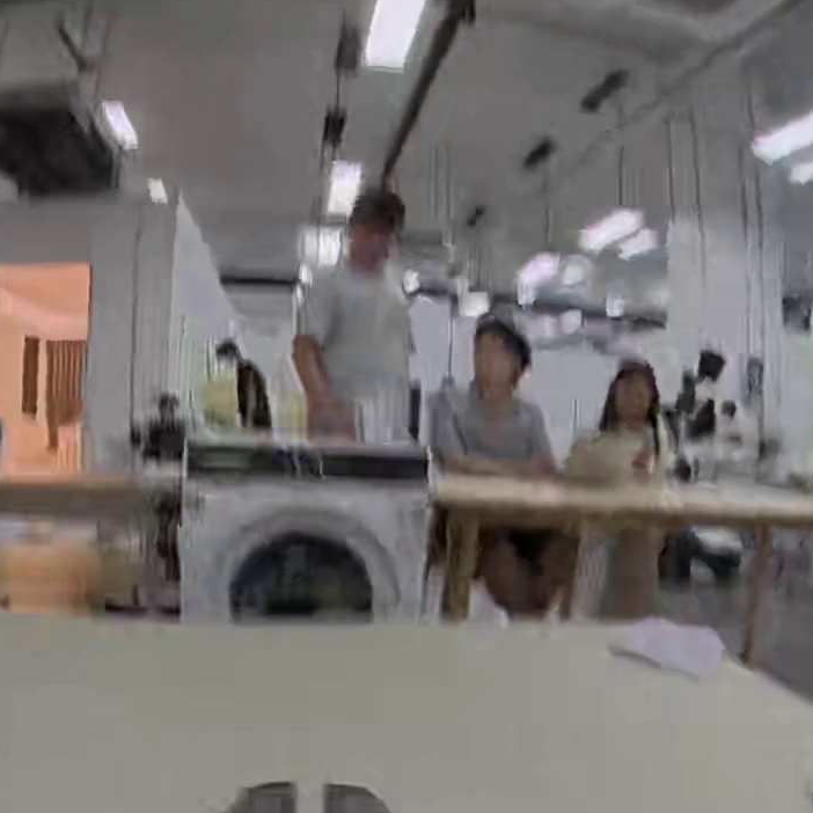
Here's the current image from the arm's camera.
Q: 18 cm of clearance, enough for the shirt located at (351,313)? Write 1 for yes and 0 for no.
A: 0
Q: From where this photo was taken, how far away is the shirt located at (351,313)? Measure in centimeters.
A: The shirt located at (351,313) sits about 208 cm away.
